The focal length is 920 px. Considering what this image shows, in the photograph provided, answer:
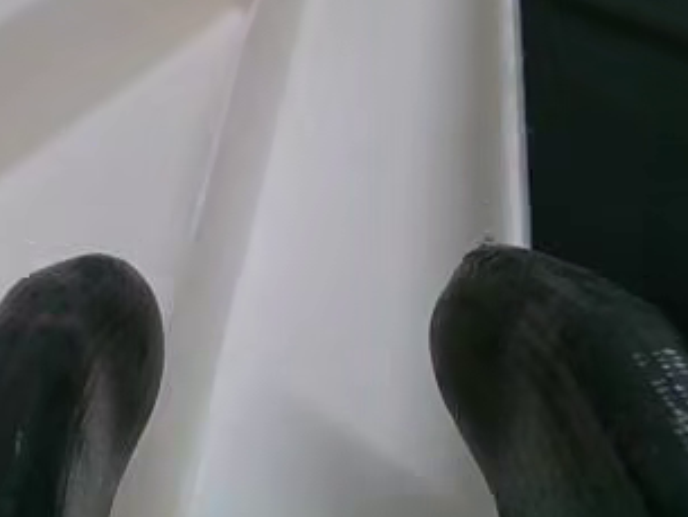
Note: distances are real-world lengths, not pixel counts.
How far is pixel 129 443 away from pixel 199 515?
41mm

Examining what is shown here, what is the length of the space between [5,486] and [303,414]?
0.084 metres

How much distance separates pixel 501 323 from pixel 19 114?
0.134 meters

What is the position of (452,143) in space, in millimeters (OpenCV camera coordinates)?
(21, -23, 182)

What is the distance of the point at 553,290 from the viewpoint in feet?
0.271

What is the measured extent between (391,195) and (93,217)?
0.186 ft

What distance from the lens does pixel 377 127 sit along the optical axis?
186 mm

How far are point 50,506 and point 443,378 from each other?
0.050m

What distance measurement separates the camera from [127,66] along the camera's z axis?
201mm

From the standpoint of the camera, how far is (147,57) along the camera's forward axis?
20.3 cm

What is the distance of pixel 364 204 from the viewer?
0.171 m

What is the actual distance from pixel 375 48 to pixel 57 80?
0.232 feet

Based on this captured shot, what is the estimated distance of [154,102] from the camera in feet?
0.642

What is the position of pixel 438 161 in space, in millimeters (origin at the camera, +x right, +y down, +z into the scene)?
(18, -19, 179)

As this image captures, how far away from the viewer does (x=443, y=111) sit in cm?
19.0

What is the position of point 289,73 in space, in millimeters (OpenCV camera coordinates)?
(-12, -41, 200)

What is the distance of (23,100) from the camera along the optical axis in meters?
0.186

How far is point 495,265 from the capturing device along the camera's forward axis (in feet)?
0.307
